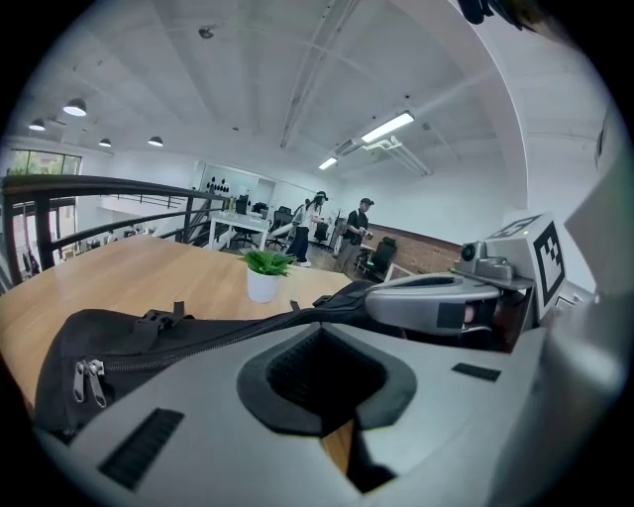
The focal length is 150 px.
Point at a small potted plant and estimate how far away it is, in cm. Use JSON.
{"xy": [264, 266], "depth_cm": 38.6}
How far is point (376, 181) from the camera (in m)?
4.033
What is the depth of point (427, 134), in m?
1.953
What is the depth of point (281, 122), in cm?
336.4
